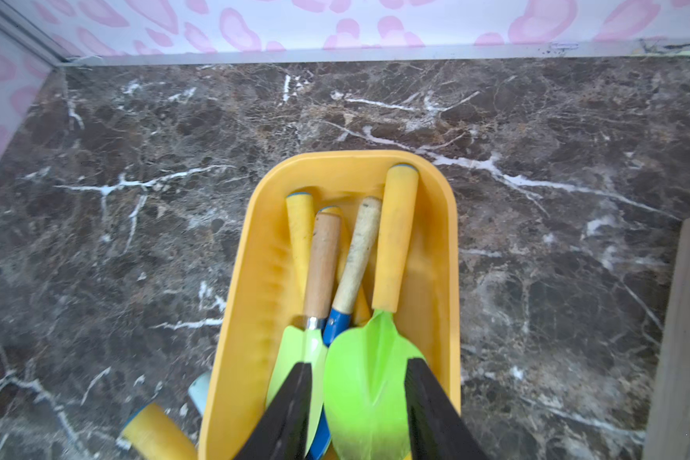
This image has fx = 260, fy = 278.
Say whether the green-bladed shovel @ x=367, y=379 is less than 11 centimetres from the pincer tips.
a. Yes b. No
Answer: a
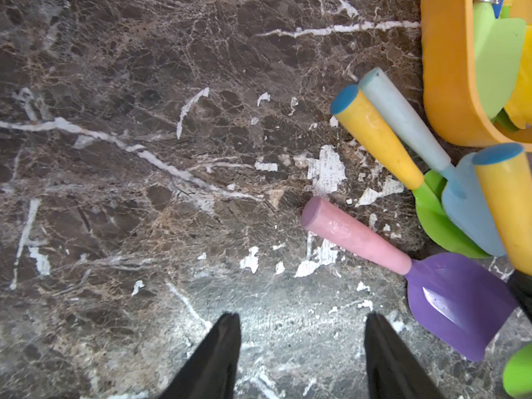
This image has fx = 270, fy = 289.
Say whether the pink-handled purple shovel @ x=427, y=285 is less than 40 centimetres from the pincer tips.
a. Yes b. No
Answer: a
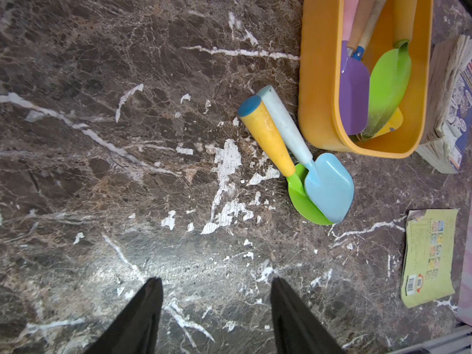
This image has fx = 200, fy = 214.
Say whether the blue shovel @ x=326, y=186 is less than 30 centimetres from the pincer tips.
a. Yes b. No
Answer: a
